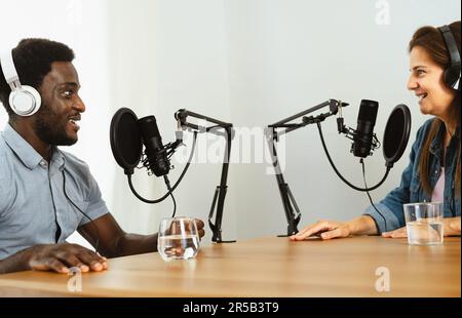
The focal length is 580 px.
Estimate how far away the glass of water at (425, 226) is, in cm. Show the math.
Edges: (423, 202), (423, 245)
Actual span across the view: about 8.9 cm
Span in pixels = 245 - 202 = 43 px
Depth = focal length * actual span / span in pixels = 580 * 8.9 / 43 = 120.0 cm
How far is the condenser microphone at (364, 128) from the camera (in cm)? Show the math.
Edges: (373, 100), (362, 157)
Actual span across the view: about 17.0 cm
Span in pixels = sqrt((373 - 362)^2 + (157 - 100)^2) = 58 px
Depth = focal length * actual span / span in pixels = 580 * 17.0 / 58 = 170.0 cm
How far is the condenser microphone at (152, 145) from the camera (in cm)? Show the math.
Edges: (144, 116), (162, 176)
Actual span across the view: about 17.1 cm
Span in pixels = sqrt((162 - 144)^2 + (176 - 116)^2) = 63 px
Depth = focal length * actual span / span in pixels = 580 * 17.1 / 63 = 157.4 cm
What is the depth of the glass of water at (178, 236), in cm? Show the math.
Edges: (178, 217), (178, 259)
Actual span across the view: about 8.3 cm
Span in pixels = 259 - 217 = 42 px
Depth = focal length * actual span / span in pixels = 580 * 8.3 / 42 = 114.6 cm
